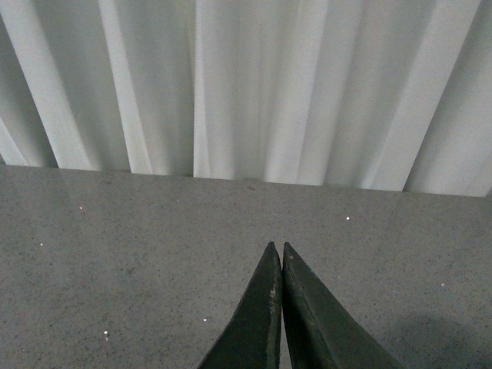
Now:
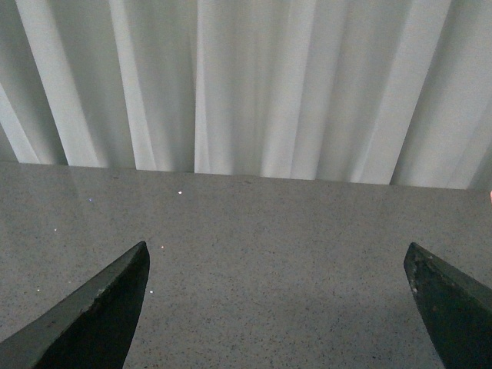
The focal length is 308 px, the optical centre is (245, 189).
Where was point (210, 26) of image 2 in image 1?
[209, 19]
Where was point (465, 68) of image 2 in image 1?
out of view
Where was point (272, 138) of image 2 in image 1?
[277, 142]
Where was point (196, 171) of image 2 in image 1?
[195, 176]
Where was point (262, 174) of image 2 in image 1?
[266, 179]
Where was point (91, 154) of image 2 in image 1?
[83, 156]
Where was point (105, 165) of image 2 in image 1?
[98, 168]
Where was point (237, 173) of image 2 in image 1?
[240, 178]
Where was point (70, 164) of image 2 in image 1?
[60, 167]
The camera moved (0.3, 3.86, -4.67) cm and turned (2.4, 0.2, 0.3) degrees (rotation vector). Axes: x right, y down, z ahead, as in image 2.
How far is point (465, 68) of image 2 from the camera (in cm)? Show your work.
In image 1: out of view, so can't triangulate
Depth by eye: about 53.3 cm
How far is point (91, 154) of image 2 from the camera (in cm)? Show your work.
In image 1: (83, 156)
Lens distortion: small
Without the rotation = (83, 156) rotated by (-2.4, -0.2, -0.3) degrees = (82, 170)
Parallax in y = 170 - 154 = 16 px
Pixels from centre = 170 - 189 = -19 px
Depth = (focal length * move down - pixels from centre * move ahead) / parallax = (308 * 3.86 - (-19) * (-4.67)) / 16 = (1188.88 - 88.73) / 16 = 1100.15 / 16 = 68.8 cm
